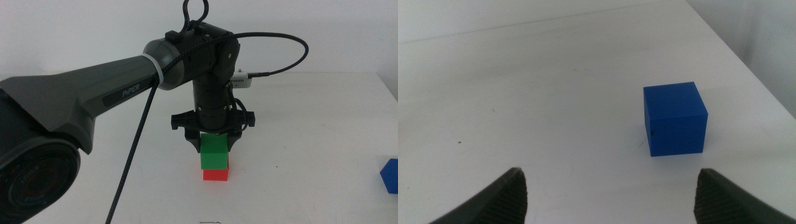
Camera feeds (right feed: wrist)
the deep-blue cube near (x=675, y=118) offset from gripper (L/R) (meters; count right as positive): 0.061
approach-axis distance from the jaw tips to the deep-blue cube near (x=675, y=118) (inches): 5.1
